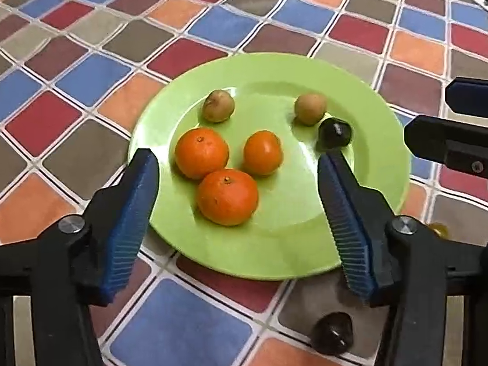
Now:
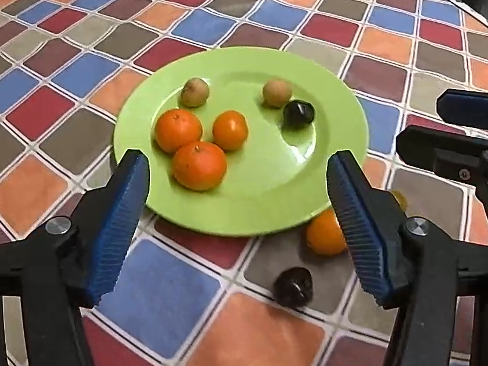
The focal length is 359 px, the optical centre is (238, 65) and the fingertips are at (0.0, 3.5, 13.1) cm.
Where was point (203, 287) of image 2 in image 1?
[232, 333]
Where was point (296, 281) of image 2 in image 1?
[335, 328]
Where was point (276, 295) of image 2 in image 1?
[314, 342]
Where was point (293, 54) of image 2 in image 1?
[323, 61]
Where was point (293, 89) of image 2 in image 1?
[328, 105]
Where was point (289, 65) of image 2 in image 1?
[320, 75]
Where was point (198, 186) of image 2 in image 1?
[226, 221]
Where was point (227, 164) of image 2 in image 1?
[258, 194]
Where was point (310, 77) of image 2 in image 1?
[345, 90]
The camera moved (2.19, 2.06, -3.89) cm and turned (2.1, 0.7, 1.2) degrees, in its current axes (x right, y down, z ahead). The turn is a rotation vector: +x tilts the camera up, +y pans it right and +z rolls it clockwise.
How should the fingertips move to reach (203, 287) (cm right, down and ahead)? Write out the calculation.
In image 1: (232, 333)
Lens distortion: too large to triangulate
Estimated depth ~ 20.7 cm
Right of the camera ~ -2.4 cm
Down from the camera ~ 14.9 cm
Offset = (right, down, depth) - fingertips = (-2.4, 14.9, 20.7) - (0.0, 3.5, 13.1) = (-2.4, 11.4, 7.6) cm
Would the fingertips close on that exact spot? no
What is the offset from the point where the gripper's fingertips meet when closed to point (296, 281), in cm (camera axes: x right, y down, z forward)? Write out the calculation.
In image 1: (335, 328)
Lens distortion: too large to triangulate
Estimated depth ~ 18.9 cm
Right of the camera ~ 3.5 cm
Down from the camera ~ 13.3 cm
Offset = (right, down, depth) - fingertips = (3.5, 13.3, 18.9) - (0.0, 3.5, 13.1) = (3.5, 9.8, 5.8) cm
Would the fingertips close on that exact spot? no
